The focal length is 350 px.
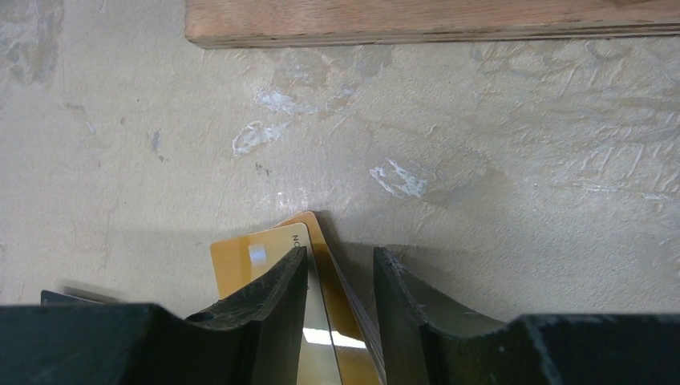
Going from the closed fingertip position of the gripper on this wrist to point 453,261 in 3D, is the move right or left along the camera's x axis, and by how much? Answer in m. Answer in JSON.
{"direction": "right", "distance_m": 0.046}

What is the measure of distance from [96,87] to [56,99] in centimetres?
3.6

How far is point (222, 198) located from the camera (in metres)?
0.179

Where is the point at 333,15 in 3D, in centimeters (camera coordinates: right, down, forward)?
(-0.5, -7.6, 14.5)

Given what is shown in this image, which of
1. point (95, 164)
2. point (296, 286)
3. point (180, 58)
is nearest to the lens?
point (296, 286)

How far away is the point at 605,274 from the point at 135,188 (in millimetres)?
230

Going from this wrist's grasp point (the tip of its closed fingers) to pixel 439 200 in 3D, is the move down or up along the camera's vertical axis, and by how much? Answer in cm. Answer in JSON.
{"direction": "up", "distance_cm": 2.5}

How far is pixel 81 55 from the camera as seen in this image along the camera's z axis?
0.211 m

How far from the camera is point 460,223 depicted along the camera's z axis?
0.142 metres

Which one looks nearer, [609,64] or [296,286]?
[296,286]

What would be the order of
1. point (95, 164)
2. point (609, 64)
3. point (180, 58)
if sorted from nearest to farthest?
point (609, 64) < point (180, 58) < point (95, 164)

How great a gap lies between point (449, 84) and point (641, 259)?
0.095 metres

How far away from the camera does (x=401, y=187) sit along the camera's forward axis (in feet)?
0.490

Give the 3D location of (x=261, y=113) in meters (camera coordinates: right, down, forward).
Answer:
(-0.042, -0.041, 0.171)

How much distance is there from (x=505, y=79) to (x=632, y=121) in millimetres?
46

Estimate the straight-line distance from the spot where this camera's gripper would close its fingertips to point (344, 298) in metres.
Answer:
0.018

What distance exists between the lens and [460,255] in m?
0.142

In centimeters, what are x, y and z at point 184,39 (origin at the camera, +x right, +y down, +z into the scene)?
(-8.7, -8.5, 18.6)

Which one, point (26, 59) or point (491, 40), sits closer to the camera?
point (491, 40)

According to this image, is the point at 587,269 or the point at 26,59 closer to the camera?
the point at 587,269

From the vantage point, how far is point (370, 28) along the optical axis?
0.458 ft

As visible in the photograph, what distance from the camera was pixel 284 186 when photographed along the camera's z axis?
6.59 inches

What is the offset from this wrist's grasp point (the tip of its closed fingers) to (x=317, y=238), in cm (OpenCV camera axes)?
(-1.1, -0.8, 0.7)

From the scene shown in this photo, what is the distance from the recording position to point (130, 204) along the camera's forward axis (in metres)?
0.200

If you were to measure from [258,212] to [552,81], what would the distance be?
138 millimetres

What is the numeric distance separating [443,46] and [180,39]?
0.139 m

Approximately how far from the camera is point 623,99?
0.403ft
